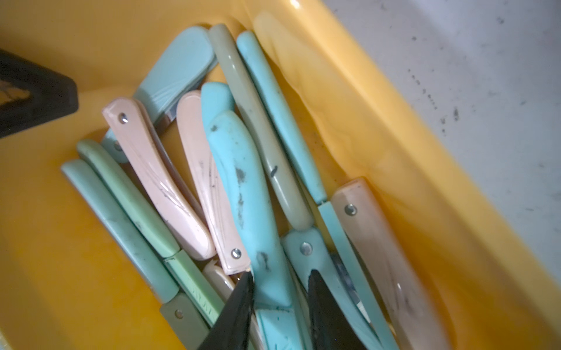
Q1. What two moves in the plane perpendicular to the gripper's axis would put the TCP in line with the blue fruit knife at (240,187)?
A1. It's 1.7 centimetres to the left and 4.4 centimetres up in the gripper's frame.

